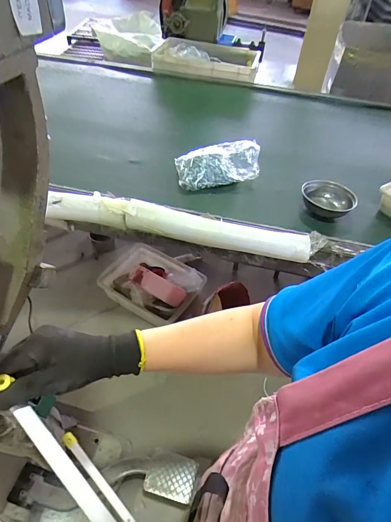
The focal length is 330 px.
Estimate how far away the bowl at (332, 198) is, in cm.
97.2
